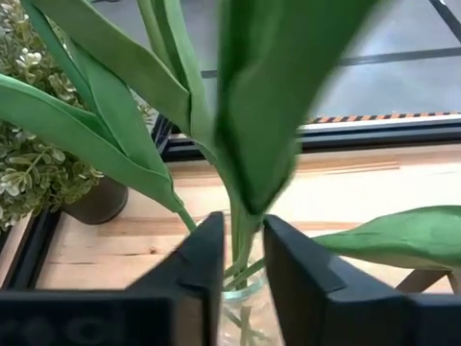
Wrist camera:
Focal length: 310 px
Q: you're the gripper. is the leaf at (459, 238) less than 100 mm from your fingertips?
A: Yes.
